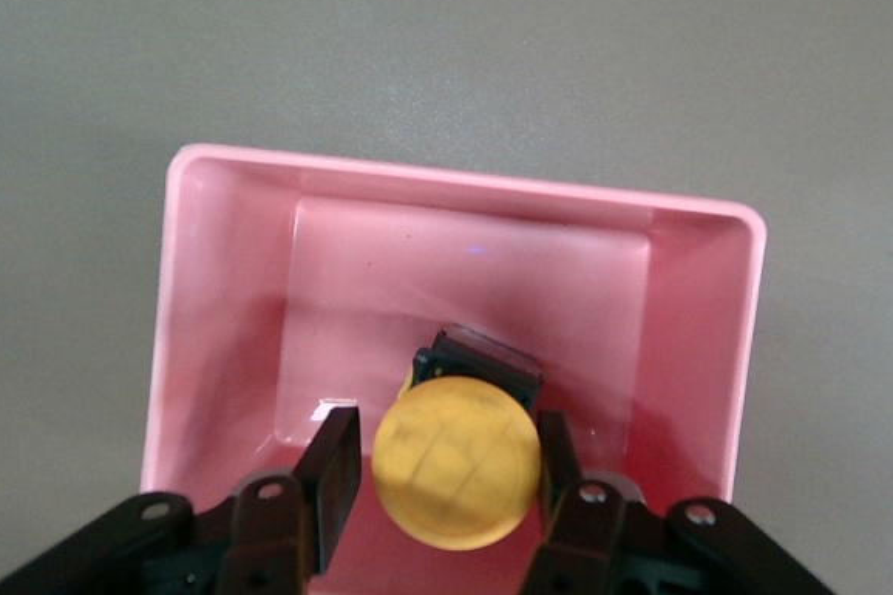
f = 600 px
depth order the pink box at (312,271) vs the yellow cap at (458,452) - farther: pink box
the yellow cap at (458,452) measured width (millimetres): 37
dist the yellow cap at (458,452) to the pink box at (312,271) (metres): 0.10
